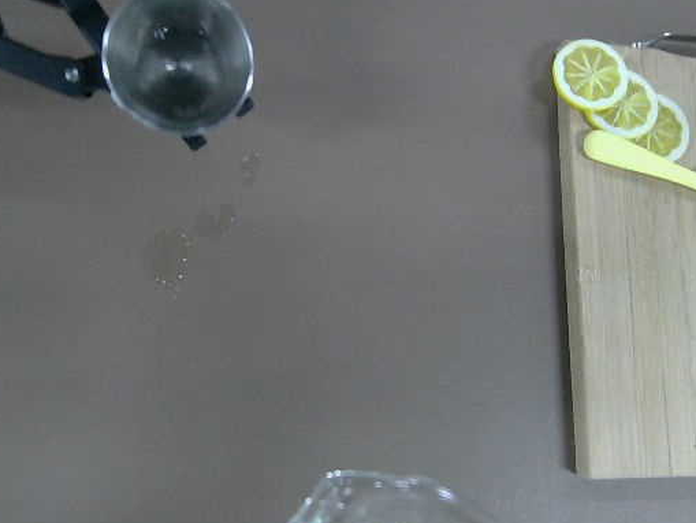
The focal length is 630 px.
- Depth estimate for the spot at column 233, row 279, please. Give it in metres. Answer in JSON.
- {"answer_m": 0.437}
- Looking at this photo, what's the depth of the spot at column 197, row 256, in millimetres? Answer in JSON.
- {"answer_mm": 435}
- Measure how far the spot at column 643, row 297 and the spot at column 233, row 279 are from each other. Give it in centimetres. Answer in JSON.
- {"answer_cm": 30.1}
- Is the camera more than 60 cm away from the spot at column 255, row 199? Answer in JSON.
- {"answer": false}
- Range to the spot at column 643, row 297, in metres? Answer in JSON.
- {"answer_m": 0.474}
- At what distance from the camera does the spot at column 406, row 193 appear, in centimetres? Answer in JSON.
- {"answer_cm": 47.2}
